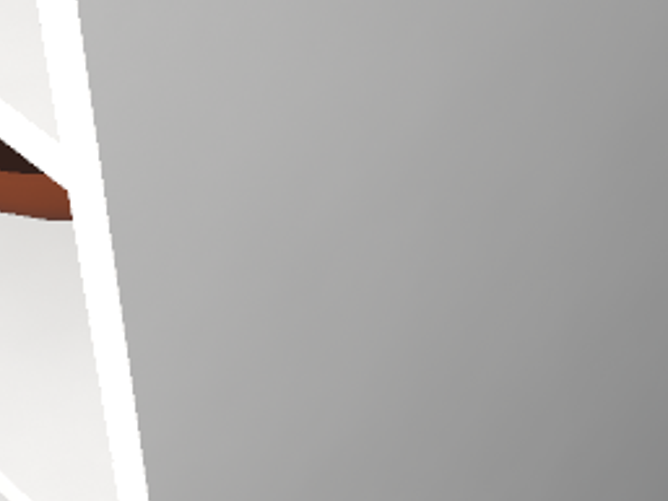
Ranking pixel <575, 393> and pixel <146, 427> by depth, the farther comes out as pixel <575, 393>.
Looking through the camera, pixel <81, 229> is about 0.333 metres away.
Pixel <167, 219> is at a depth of 0.336 metres.
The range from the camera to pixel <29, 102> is 0.330 metres.
